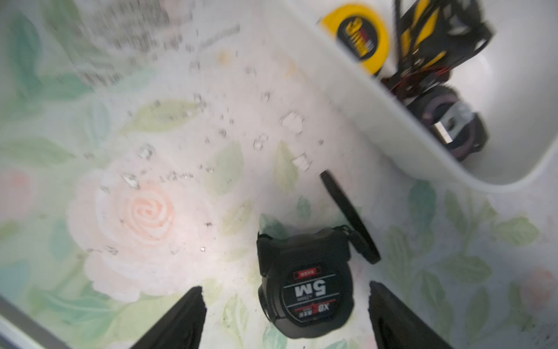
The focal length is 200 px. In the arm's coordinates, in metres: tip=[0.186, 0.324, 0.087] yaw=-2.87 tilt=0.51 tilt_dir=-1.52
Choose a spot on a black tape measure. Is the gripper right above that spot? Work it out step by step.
Black tape measure: pixel (306, 290)
Going straight down, the gripper lands at: (275, 261)
Offset right in the picture: about 0.021 m
Offset up in the picture: about -0.018 m
Picture right, in the arm's axes = (cos(yaw), sin(yaw)) = (cos(-2.87), sin(-2.87)) = (-0.963, -0.268)
Picture up, in the arm's axes = (-sin(yaw), cos(yaw)) = (0.268, -0.963)
Move = offset right * picture right + offset up * picture up = 0.021 * (-0.963, -0.268) + (-0.018) * (0.268, -0.963) = (-0.025, 0.012) m
New position = tip + move = (0.186, 0.324) + (-0.025, 0.012) = (0.161, 0.336) m
Distance to move = sqrt((-0.025)^2 + 0.012^2) = 0.028 m
Lined up (within 0.02 m)? 0.028 >= 0.02, so no
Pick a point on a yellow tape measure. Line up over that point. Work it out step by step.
Yellow tape measure: pixel (356, 39)
Going straight down, the gripper lands at: (275, 261)
Offset right in the picture: about 0.064 m
Offset up in the picture: about 0.160 m
Picture right, in the arm's axes = (cos(yaw), sin(yaw)) = (cos(-2.87), sin(-2.87)) = (-0.963, -0.268)
Picture up, in the arm's axes = (-sin(yaw), cos(yaw)) = (0.268, -0.963)
Move = offset right * picture right + offset up * picture up = 0.064 * (-0.963, -0.268) + 0.160 * (0.268, -0.963) = (-0.019, -0.171) m
New position = tip + move = (0.186, 0.324) + (-0.019, -0.171) = (0.167, 0.153) m
Distance to move = sqrt((-0.019)^2 + (-0.171)^2) = 0.172 m
Already lined up (within 0.02 m)? 0.172 >= 0.02, so no
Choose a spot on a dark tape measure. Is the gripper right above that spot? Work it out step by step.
Dark tape measure: pixel (446, 126)
Going straight down, the gripper lands at: (275, 261)
Offset right in the picture: about 0.135 m
Offset up in the picture: about 0.094 m
Picture right, in the arm's axes = (cos(yaw), sin(yaw)) = (cos(-2.87), sin(-2.87)) = (-0.963, -0.268)
Picture up, in the arm's axes = (-sin(yaw), cos(yaw)) = (0.268, -0.963)
Move = offset right * picture right + offset up * picture up = 0.135 * (-0.963, -0.268) + 0.094 * (0.268, -0.963) = (-0.105, -0.127) m
New position = tip + move = (0.186, 0.324) + (-0.105, -0.127) = (0.081, 0.197) m
Distance to move = sqrt((-0.105)^2 + (-0.127)^2) = 0.165 m
Lined up (within 0.02 m)? 0.165 >= 0.02, so no
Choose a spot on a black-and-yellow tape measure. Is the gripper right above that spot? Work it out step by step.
Black-and-yellow tape measure: pixel (434, 30)
Going straight down, the gripper lands at: (275, 261)
Offset right in the picture: about 0.128 m
Offset up in the picture: about 0.168 m
Picture right, in the arm's axes = (cos(yaw), sin(yaw)) = (cos(-2.87), sin(-2.87)) = (-0.963, -0.268)
Picture up, in the arm's axes = (-sin(yaw), cos(yaw)) = (0.268, -0.963)
Move = offset right * picture right + offset up * picture up = 0.128 * (-0.963, -0.268) + 0.168 * (0.268, -0.963) = (-0.078, -0.196) m
New position = tip + move = (0.186, 0.324) + (-0.078, -0.196) = (0.108, 0.128) m
Distance to move = sqrt((-0.078)^2 + (-0.196)^2) = 0.211 m
Lined up (within 0.02 m)? 0.211 >= 0.02, so no
